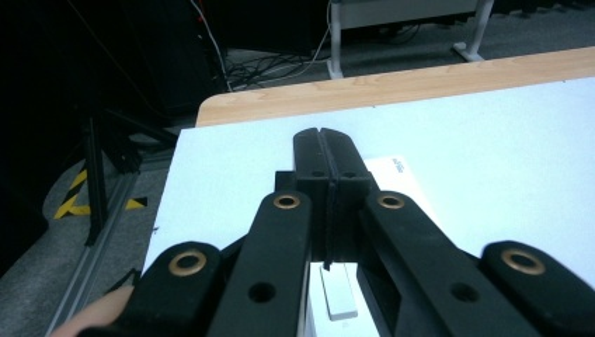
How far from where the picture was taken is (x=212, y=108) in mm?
385

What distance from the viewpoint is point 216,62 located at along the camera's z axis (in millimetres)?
1591

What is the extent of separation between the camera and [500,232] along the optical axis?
20.3cm

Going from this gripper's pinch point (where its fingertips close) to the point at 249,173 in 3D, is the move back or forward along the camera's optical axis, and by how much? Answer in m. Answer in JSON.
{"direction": "forward", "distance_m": 0.154}

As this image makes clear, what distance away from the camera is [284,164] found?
269 millimetres

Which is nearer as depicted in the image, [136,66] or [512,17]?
[136,66]

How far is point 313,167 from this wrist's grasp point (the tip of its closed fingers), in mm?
21

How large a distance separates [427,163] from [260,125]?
0.164m

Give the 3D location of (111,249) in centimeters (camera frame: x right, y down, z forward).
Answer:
(-62.0, 26.8, 100.9)

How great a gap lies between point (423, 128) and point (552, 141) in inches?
4.14

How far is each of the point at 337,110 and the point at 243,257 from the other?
0.303 m

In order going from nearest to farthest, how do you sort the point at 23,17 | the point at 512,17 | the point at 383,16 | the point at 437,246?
the point at 437,246, the point at 23,17, the point at 383,16, the point at 512,17

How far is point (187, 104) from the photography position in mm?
1406

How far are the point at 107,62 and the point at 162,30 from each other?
9.67 inches

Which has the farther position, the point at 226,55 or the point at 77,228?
the point at 226,55

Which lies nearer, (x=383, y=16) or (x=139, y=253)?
(x=139, y=253)

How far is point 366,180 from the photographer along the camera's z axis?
0.278 ft

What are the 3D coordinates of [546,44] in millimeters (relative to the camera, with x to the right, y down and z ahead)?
(1357, -678, 1648)

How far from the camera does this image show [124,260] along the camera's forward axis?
38.32 inches

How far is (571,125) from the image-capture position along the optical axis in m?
0.271

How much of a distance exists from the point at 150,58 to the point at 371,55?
1183mm

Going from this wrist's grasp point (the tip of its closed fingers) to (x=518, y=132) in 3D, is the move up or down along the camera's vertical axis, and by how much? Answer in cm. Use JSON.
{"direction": "up", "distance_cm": 3.4}

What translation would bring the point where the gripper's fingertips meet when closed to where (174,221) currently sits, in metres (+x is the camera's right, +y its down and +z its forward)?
(-0.104, 0.038, 0.122)

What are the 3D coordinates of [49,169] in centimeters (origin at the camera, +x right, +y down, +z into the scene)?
(-94.3, 0.2, 115.0)

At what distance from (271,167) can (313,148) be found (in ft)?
0.540

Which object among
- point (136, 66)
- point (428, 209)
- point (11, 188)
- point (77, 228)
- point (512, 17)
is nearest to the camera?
point (428, 209)

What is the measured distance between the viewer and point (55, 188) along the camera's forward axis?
4.037ft
